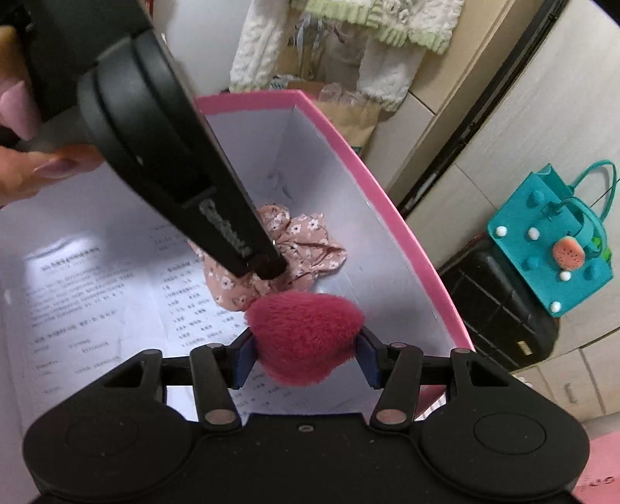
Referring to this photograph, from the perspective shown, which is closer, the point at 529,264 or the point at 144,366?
the point at 144,366

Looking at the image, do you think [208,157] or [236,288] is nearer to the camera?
[208,157]

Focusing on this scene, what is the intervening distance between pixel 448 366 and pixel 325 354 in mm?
62

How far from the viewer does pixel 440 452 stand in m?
0.04

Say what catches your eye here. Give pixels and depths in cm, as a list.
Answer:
- scrunchie (305,248): 18.5 cm
- fluffy magenta heart (305,330): 13.4 cm

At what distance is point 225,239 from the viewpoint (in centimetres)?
7.7

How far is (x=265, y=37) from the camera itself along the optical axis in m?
0.52

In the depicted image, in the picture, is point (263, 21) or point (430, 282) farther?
point (263, 21)

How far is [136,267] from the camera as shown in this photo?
7.84 inches

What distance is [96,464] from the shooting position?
3.6cm

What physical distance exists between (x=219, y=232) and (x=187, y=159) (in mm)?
24

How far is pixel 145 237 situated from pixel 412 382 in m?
0.22

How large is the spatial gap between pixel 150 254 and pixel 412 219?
34.09 inches

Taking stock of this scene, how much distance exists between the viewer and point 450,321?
0.13m

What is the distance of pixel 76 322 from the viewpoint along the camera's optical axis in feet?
0.54

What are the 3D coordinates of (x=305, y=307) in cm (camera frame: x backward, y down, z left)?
(-14.1, 1.9, 0.0)

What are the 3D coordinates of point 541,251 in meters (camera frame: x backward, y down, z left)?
(-0.455, -0.035, -0.495)

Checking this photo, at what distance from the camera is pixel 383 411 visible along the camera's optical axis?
0.06m
